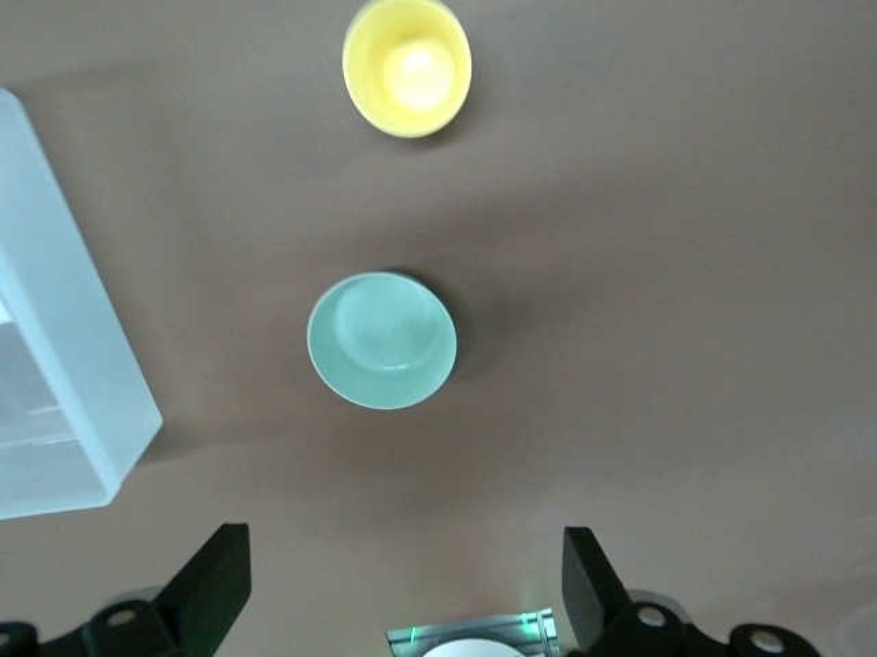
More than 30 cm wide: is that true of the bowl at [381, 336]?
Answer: no
